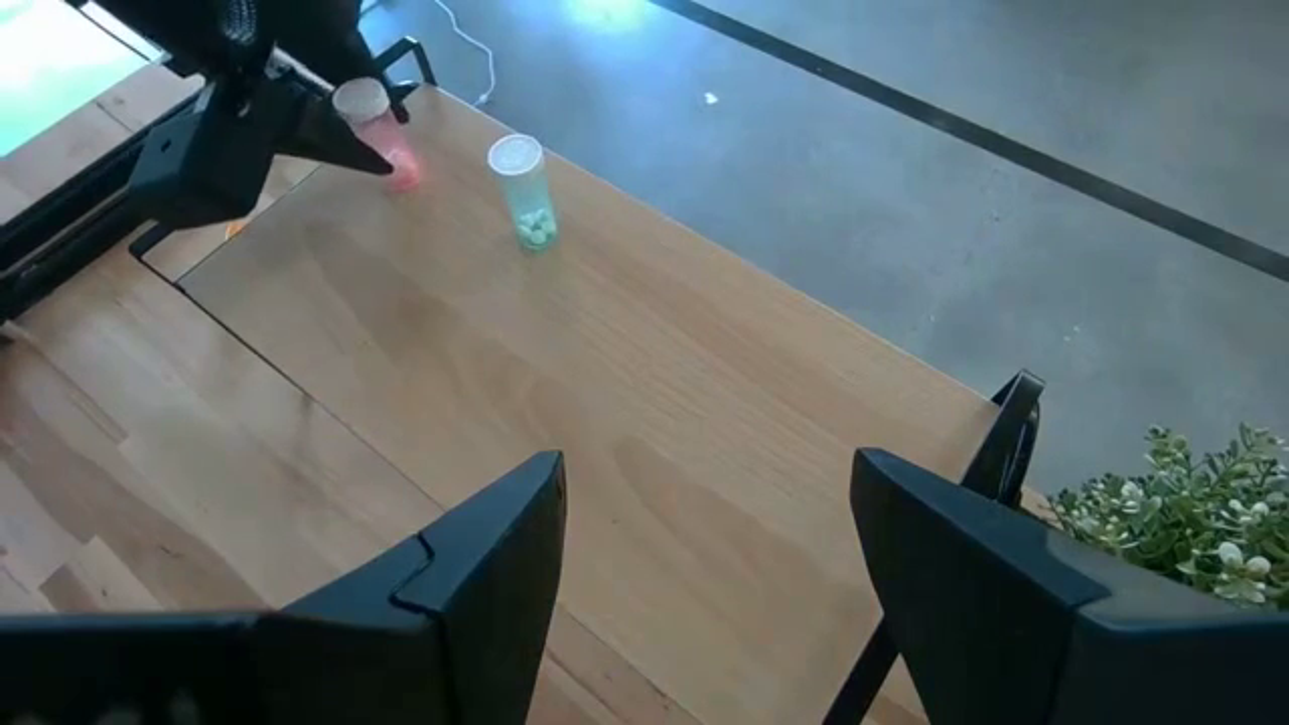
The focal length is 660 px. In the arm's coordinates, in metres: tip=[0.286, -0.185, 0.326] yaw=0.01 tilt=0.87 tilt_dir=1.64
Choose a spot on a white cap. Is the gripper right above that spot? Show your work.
White cap: at (359, 99)
Going straight down, the gripper lands at: (715, 629)
Gap right in the picture ≈ -0.180 m
Gap up in the picture ≈ 0.254 m
Picture right, in the arm's axes = (cos(yaw), sin(yaw)) = (cos(0.01), sin(0.01)) = (1.000, 0.010)
Picture up, in the arm's axes = (-sin(yaw), cos(yaw)) = (-0.010, 1.000)
Move = gap right × picture right + gap up × picture up = -0.180 × (1.000, 0.010) + 0.254 × (-0.010, 1.000) = (-0.183, 0.252) m
Target = tip + move = (0.286, -0.185) + (-0.183, 0.252) = (0.103, 0.067) m
Length of the move = √((-0.183)² + 0.252²) = 0.311 m
Lined up (within 0.02 m)? 0.311 ≥ 0.02, so no
